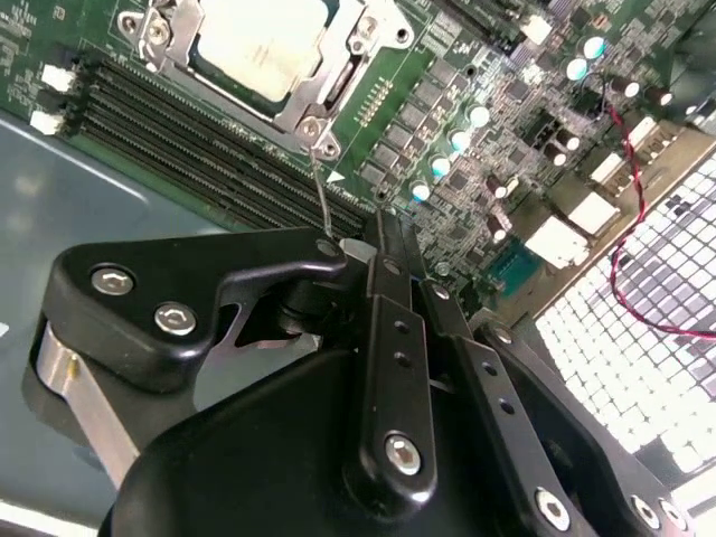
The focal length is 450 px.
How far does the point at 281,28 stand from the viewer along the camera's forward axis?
0.169 meters

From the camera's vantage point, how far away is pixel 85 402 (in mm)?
71

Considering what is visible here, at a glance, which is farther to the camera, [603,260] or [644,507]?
[603,260]

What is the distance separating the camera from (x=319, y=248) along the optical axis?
0.111 meters

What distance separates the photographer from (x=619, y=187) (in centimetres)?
19.2

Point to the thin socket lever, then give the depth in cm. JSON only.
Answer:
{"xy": [323, 201], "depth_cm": 20.9}

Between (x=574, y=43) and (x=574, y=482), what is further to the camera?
(x=574, y=43)

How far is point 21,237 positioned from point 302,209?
133mm

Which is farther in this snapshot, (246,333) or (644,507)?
(246,333)

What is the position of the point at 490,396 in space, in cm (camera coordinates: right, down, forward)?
(2.5, 2.4, 8.2)

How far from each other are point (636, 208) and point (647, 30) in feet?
0.232

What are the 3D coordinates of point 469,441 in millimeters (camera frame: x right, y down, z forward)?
(20, 31, 78)

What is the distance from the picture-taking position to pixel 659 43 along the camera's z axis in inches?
6.98

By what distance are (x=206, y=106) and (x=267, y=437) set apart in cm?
16.7

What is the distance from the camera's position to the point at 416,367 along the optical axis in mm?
82

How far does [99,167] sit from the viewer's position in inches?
7.97

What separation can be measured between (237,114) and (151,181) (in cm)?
5.5

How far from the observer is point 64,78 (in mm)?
172
